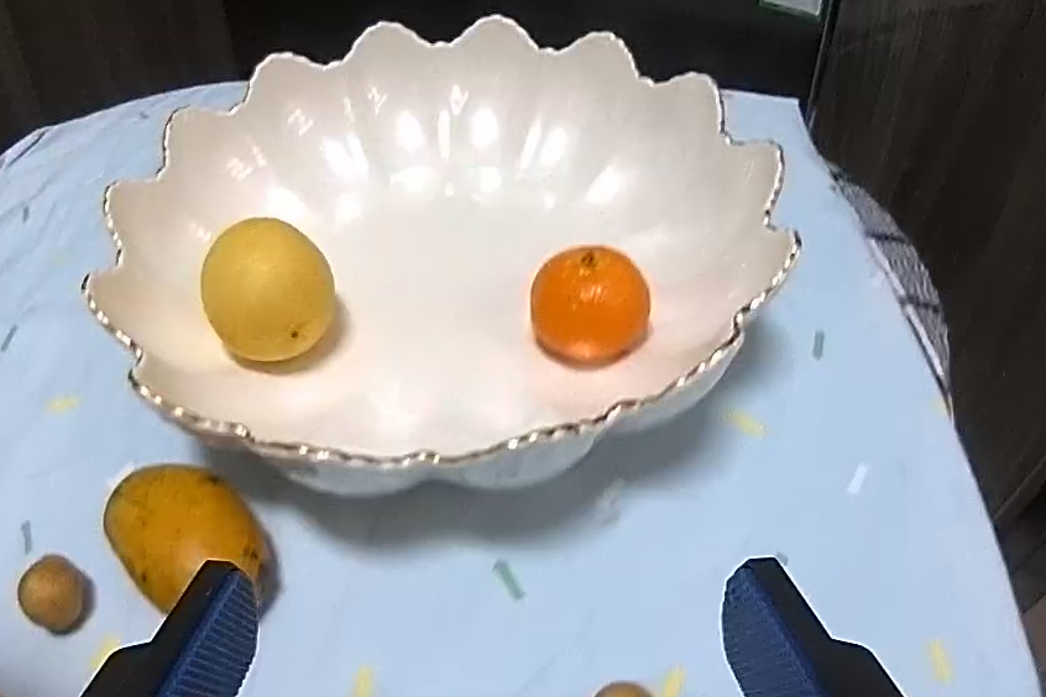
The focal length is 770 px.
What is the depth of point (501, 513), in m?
0.270
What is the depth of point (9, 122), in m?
0.585
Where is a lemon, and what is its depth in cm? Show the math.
Location: (267, 279)
Edge pixels: (267, 218), (267, 362)
Span in the image = 362 − 218 = 144 px
Physical span ≈ 5.8 cm
Depth = focal length × physical span / span in the image = 770 × 5.8 / 144 = 31.0 cm
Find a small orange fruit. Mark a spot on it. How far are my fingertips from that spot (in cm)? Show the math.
Where the fingertips would meet: pixel (495, 576), depth ≈ 12.9 cm
Small orange fruit: pixel (590, 297), depth ≈ 28.6 cm
Forward = object depth − fingertip depth = 28.6 − 12.9 = 15.7 cm
Right of the fingertips ≈ 3.7 cm
Down from the fingertips ≈ -6.2 cm
Straight-line distance = √(forward² + right² + down²) = √(15.7² + 3.7² + (-6.2)²) = 17.3 cm
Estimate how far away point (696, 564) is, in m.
0.250
